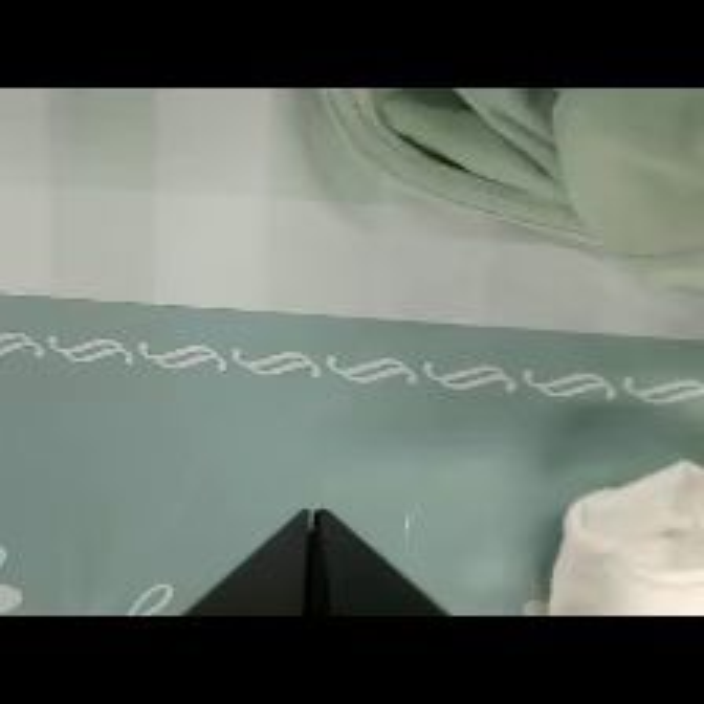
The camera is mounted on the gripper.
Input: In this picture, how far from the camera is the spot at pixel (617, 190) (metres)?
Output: Approximately 0.251 m.
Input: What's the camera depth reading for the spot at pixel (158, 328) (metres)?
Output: About 0.277 m.
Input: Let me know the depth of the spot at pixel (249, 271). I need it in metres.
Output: Roughly 0.269 m.
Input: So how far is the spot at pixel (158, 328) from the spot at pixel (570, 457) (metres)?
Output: That's roughly 0.164 m.
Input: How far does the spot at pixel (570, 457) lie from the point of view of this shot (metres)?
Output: About 0.273 m.
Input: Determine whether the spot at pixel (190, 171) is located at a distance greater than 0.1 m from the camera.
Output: Yes.
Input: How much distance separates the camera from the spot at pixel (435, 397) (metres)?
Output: The depth is 0.273 m.
